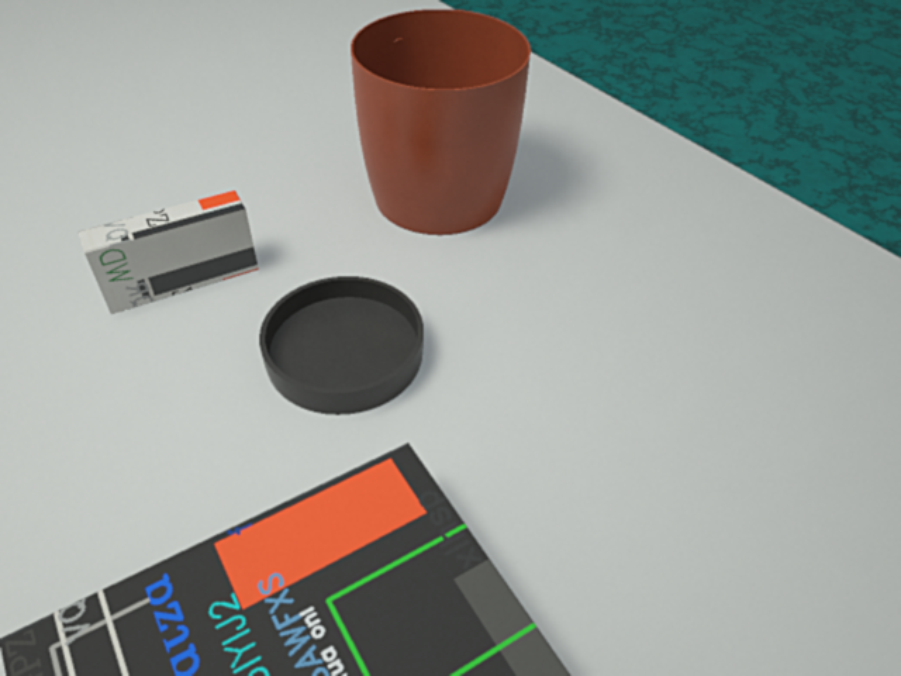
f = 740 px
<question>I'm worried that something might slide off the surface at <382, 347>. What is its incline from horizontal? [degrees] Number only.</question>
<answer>0</answer>
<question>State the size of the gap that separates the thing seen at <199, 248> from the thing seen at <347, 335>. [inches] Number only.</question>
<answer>1.6</answer>
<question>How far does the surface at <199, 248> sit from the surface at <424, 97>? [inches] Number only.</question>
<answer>5.3</answer>
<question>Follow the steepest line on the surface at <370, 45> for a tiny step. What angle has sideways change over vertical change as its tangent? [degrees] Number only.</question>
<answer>0</answer>
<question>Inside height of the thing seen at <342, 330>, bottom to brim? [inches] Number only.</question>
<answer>0.5</answer>
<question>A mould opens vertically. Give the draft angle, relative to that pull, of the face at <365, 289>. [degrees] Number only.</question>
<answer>2</answer>
